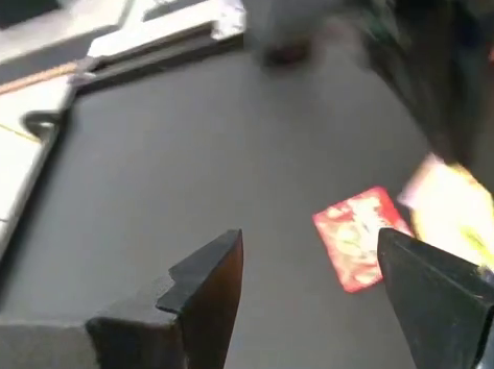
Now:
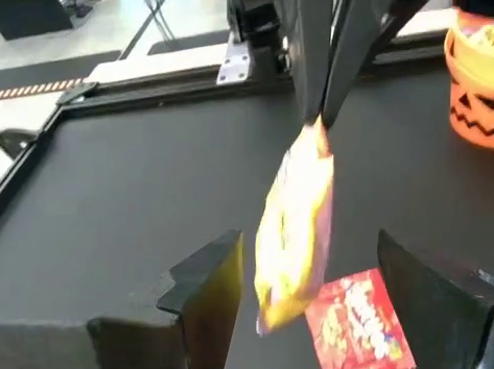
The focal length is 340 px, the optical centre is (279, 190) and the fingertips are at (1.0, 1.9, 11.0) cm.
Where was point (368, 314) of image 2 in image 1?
[377, 225]
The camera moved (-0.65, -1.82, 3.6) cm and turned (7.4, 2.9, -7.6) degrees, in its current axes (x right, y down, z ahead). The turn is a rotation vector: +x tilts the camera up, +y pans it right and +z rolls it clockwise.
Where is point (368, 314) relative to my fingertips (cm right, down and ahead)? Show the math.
In image 1: (377, 225)
Lens distortion: small
Without the rotation = (377, 225) rotated by (-7.4, -2.9, 7.6) degrees = (352, 281)
Parallax in y = 281 - 314 = -33 px
Pixels from centre = 281 - 190 = 91 px
Depth = (focal length · move down - pixels from centre · move ahead) / parallax = (340 · (-1.82) - 91 · 3.6) / (-33) = (-618.8 - 327.6) / (-33) = -946.4 / (-33) = 28.7 cm
Right of the camera = (x - centre x) · depth / focal length = (368 - 279) · 28.7 / 340 = 7.5 cm
Down from the camera = (y - centre y) · depth / focal length = (314 - 190) · 28.7 / 340 = 10.5 cm
From the fingertips = (right, down, depth) - fingertips = (7.5, 10.5, 28.7) - (1.0, 1.9, 11.0) = (6.5, 8.6, 17.7) cm
Would the fingertips close on that exact spot? no
